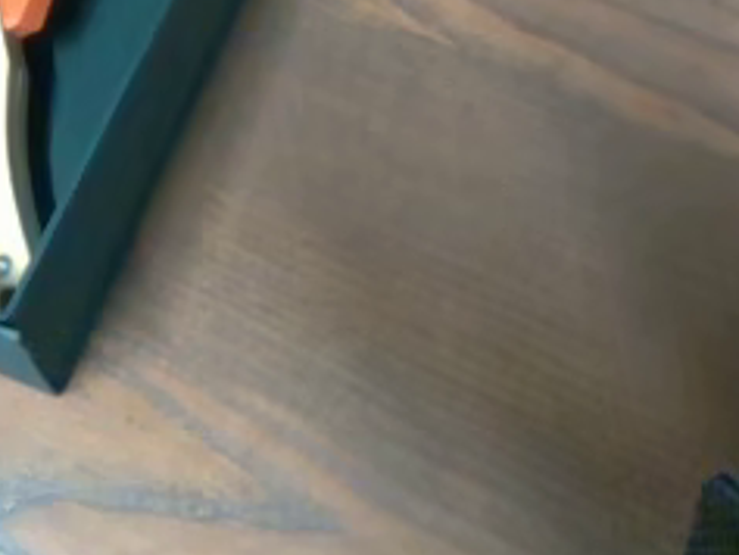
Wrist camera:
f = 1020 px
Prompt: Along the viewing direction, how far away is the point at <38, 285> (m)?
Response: 0.261 metres, roughly.

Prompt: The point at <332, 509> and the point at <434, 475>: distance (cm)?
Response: That's roughly 3.5 centimetres.

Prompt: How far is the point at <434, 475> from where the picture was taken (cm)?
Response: Estimated at 33.7 centimetres.

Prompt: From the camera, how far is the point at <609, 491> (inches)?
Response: 13.6 inches from the camera.

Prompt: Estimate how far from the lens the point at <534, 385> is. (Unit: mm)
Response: About 353 millimetres.

